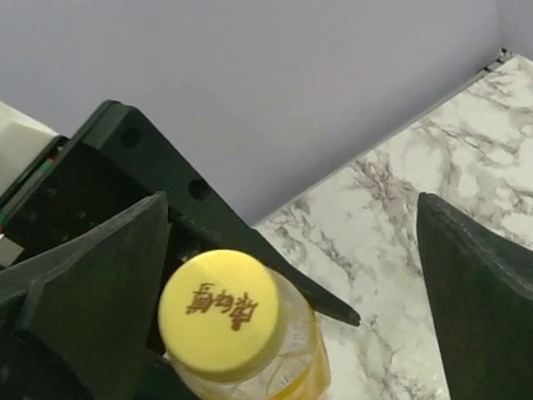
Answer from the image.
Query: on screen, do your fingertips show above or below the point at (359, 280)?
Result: above
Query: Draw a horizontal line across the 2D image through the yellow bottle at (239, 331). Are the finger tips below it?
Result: no
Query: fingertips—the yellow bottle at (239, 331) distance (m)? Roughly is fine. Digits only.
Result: 0.04
